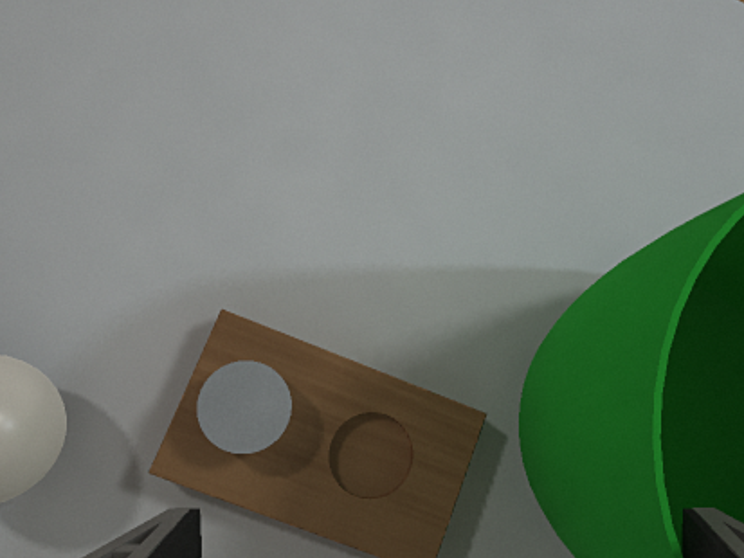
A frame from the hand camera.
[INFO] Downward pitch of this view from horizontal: 78°
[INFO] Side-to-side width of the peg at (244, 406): 27mm
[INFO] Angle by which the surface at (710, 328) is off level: 0°
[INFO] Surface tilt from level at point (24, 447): 51°
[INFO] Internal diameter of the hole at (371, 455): 27mm
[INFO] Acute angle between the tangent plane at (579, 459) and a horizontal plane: 88°
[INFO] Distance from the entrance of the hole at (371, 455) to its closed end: 4mm
